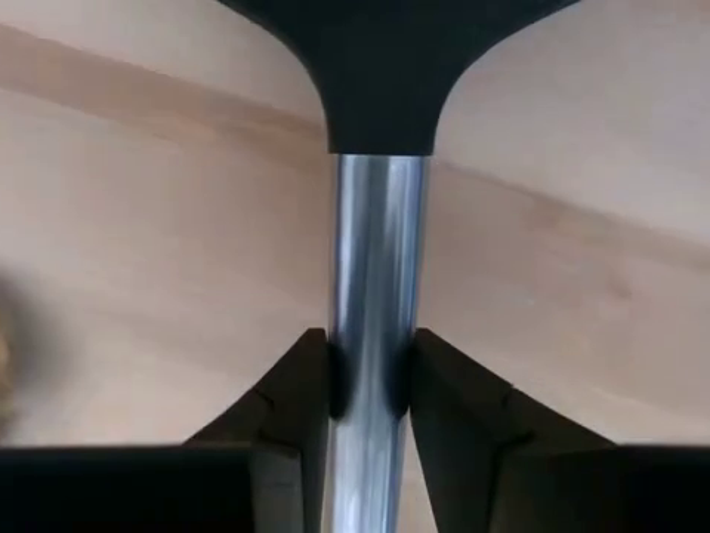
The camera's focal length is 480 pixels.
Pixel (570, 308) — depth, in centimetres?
13.3 cm
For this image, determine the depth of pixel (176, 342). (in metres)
0.133 m
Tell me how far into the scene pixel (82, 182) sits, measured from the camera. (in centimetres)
11.8 cm
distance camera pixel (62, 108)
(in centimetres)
11.2 cm
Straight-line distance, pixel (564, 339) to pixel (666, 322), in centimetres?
2.8 cm
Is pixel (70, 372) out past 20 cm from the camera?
no
